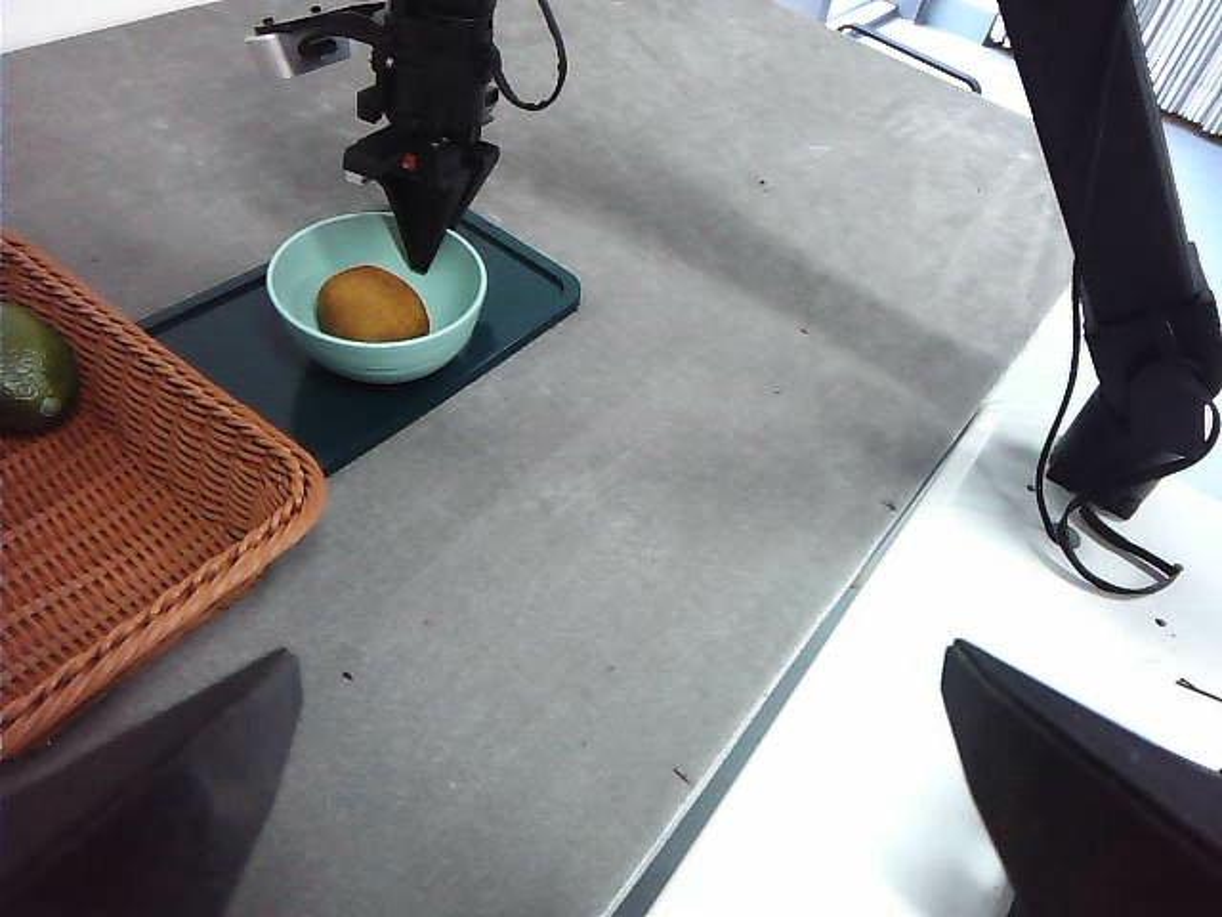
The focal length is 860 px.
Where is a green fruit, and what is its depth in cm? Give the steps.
Position in the image: (35, 369)
Opposite edges: (40, 319), (40, 432)
Apparent size = 432 − 319 = 113 px
True size ≈ 5.6 cm
Distance from the camera = focal length × true size ÷ apparent size = 860 × 5.6 ÷ 113 = 42.6 cm
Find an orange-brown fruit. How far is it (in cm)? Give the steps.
Position in the image: (373, 302)
Opposite edges: (317, 302), (422, 302)
Apparent size = 422 − 317 = 105 px
True size ≈ 6.0 cm
Distance from the camera = focal length × true size ÷ apparent size = 860 × 6.0 ÷ 105 = 49.1 cm
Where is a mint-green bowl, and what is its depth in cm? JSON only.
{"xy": [382, 362], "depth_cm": 48.6}
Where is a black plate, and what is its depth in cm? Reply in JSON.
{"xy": [268, 373], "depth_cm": 51.3}
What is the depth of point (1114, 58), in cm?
40.0
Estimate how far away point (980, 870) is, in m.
0.38
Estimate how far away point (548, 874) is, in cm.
35.3
